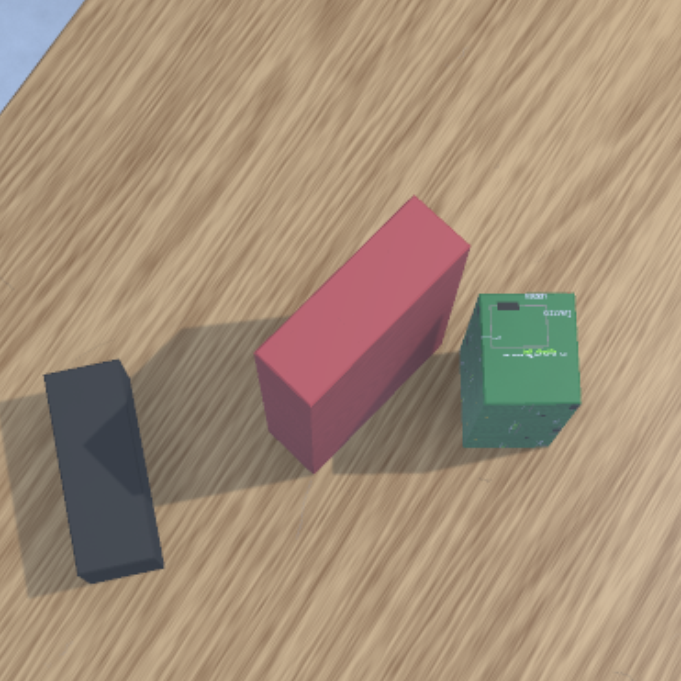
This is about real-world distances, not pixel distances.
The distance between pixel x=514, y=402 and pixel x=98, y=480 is 19.8 centimetres.
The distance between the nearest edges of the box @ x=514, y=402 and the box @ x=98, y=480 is 15.5 centimetres.
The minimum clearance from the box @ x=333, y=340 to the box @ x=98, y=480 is 6.2 centimetres.
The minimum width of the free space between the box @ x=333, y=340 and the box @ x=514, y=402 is 0.9 centimetres.
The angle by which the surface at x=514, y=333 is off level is 0°.
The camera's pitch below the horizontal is 76°.
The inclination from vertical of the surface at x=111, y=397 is 90°.
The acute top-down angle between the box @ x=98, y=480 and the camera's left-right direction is 78°.
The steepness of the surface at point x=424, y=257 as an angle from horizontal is 0°.
